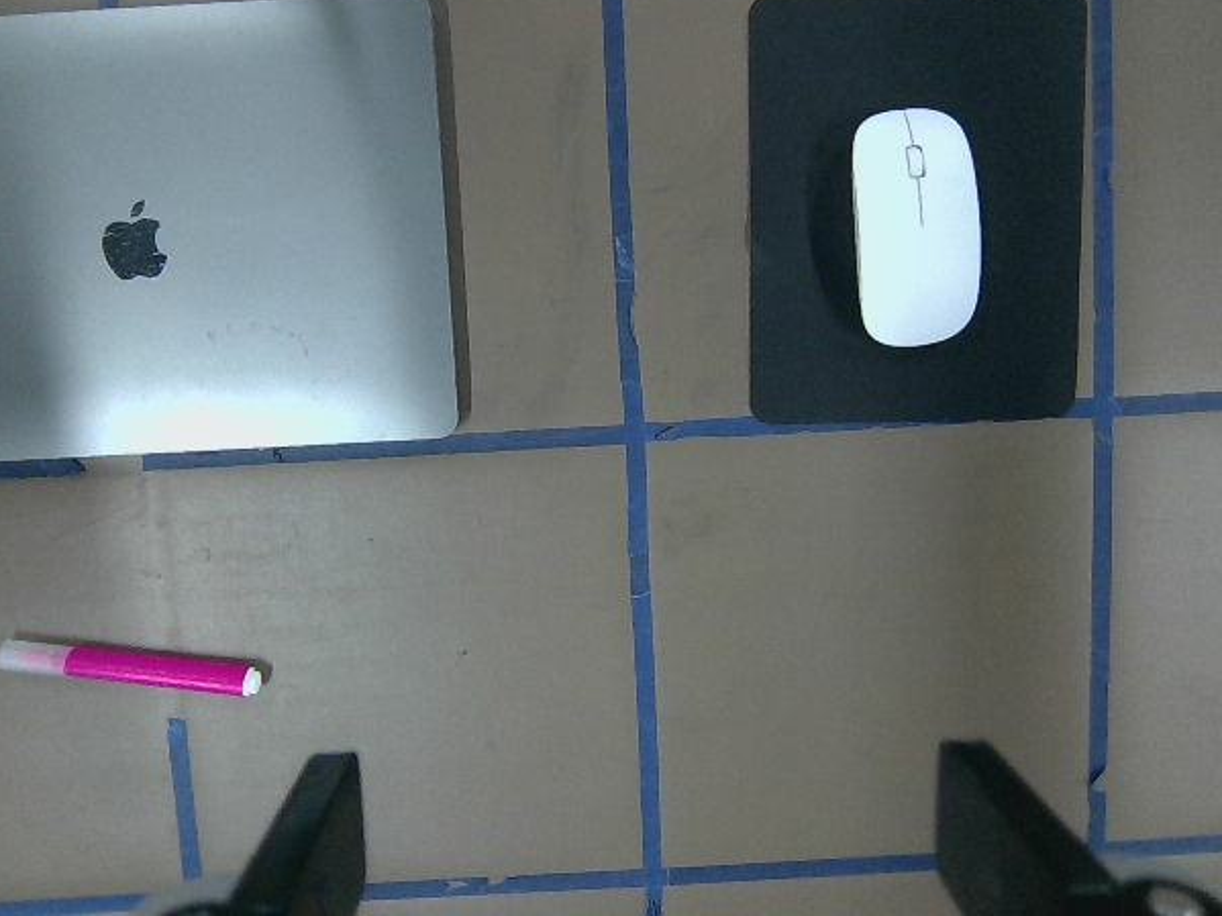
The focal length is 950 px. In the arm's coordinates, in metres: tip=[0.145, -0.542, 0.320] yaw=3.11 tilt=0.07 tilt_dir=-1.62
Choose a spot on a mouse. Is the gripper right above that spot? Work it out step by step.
Mouse: pixel (910, 156)
Spot straight below the gripper: (599, 510)
Offset right in the image: about 0.148 m
Offset up in the image: about 0.168 m
Image right, in the arm's axes = (cos(yaw), sin(yaw)) = (cos(3.11), sin(3.11)) = (-1.000, 0.032)
Image up, in the arm's axes = (-sin(yaw), cos(yaw)) = (-0.032, -1.000)
Move = offset right * image right + offset up * image up = 0.148 * (-1.000, 0.032) + 0.168 * (-0.032, -1.000) = (-0.153, -0.163) m
Target = tip + move = (0.145, -0.542) + (-0.153, -0.163) = (-0.008, -0.705) m
Length of the move = sqrt((-0.153)^2 + (-0.163)^2) = 0.224 m
Lined up (within 0.02 m)? 0.224 >= 0.02, so no
